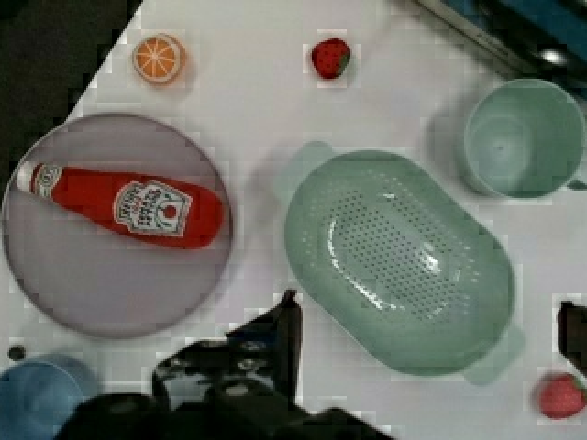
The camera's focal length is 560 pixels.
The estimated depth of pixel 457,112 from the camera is 0.61 m.
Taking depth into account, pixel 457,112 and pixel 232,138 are 0.25 m apart.
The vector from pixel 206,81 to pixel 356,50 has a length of 0.17 m.
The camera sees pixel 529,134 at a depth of 0.59 m.
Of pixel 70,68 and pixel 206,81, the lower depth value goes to pixel 206,81.
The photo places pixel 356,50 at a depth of 0.62 m.
